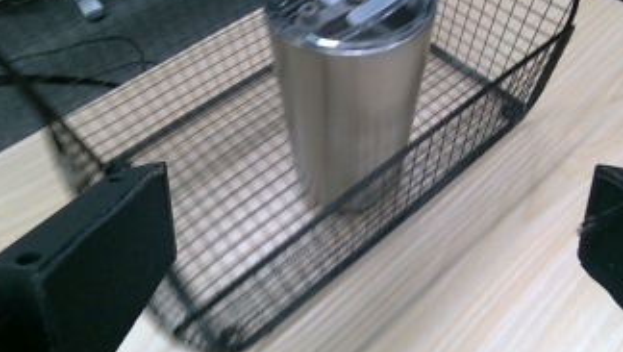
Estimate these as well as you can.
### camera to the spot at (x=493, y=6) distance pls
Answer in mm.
439 mm

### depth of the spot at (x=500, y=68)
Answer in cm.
40 cm

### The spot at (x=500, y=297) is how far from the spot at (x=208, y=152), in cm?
26 cm

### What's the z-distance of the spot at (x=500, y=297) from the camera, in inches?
11 in

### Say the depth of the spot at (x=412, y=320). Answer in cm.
29 cm

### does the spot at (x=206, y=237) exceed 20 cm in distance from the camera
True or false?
true

